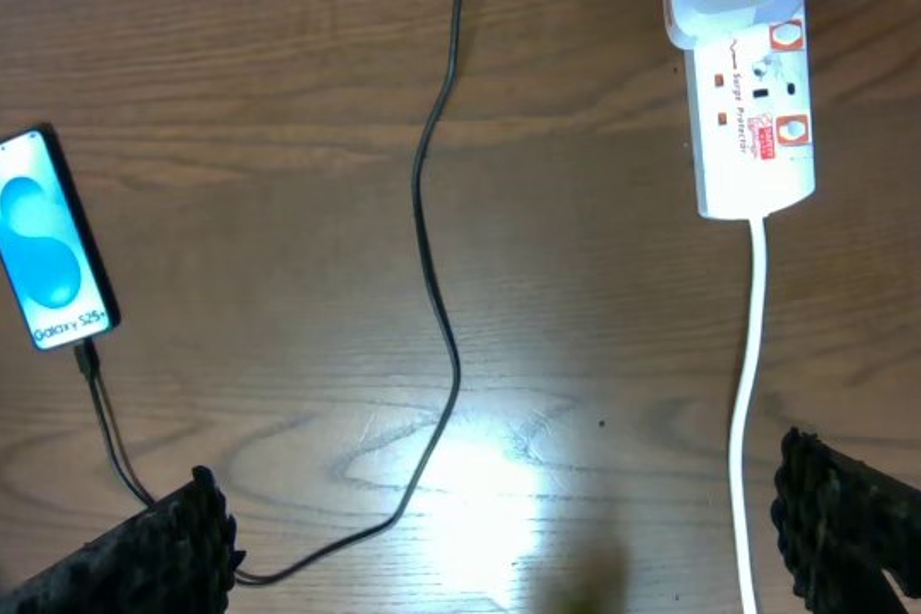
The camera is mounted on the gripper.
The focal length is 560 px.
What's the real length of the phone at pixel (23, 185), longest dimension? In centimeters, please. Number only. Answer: 15.4
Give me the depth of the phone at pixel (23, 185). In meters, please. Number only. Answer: 0.407
